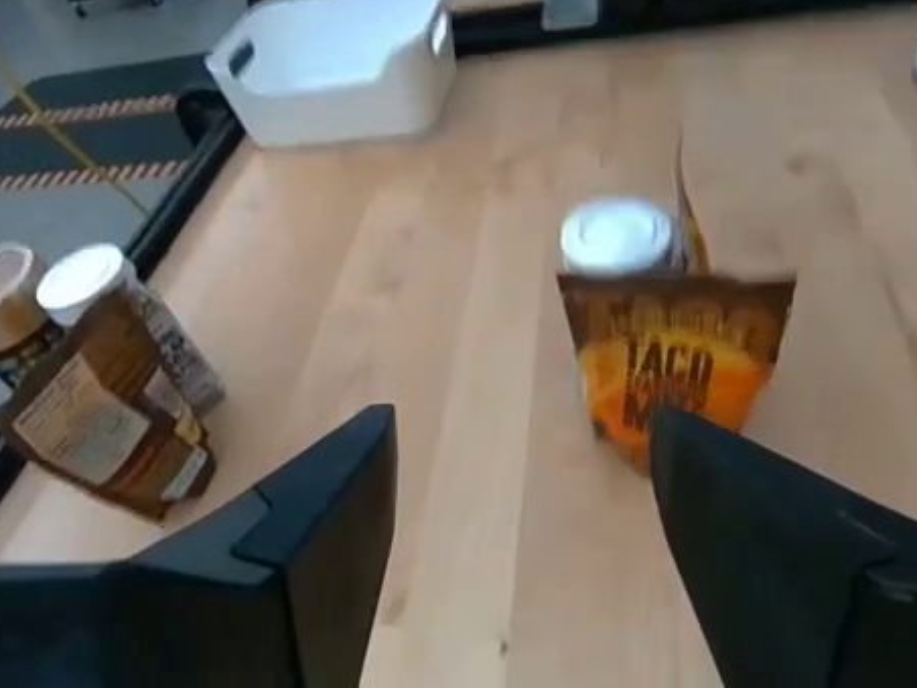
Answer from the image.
jaws-to-round white lid @ [615, 232] translation: right: 52 millimetres, up: 1 millimetre, forward: 167 millimetres
forward reach from the jaw tips to the packet printed TACO @ [674, 333]: 133 millimetres
side shift to align with the packet printed TACO @ [674, 333]: right: 68 millimetres
